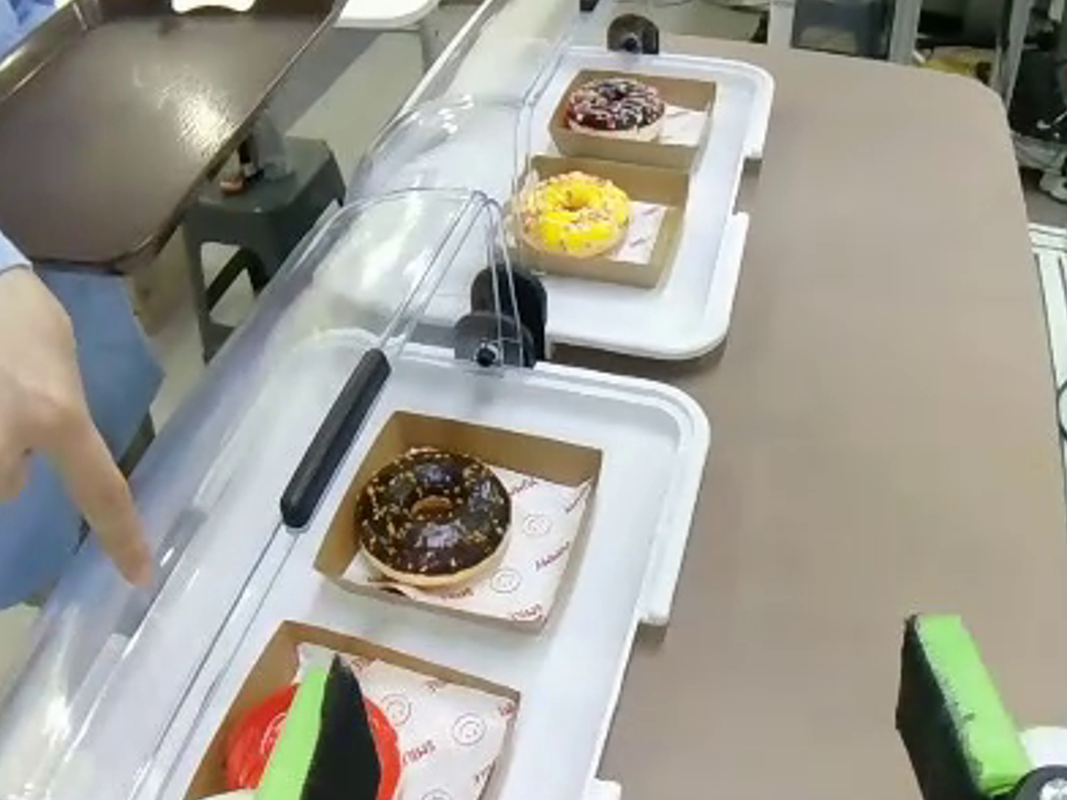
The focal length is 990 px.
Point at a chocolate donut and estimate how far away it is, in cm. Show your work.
Pixel: (434, 510)
Opposite edges: (357, 517), (510, 517)
Span in the image = 510 - 357 = 153 px
Physical span ≈ 9.0 cm
Depth = focal length · physical span / span in the image = 990 · 9.0 / 153 = 58.2 cm
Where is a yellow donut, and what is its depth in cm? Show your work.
Pixel: (575, 216)
Opposite edges: (518, 214), (627, 214)
Span in the image = 627 - 518 = 109 px
Physical span ≈ 8.7 cm
Depth = focal length · physical span / span in the image = 990 · 8.7 / 109 = 79.0 cm
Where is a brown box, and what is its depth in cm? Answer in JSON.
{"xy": [684, 93], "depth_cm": 95.2}
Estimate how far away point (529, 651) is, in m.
0.537
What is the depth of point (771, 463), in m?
0.638
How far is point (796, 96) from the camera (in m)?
0.983
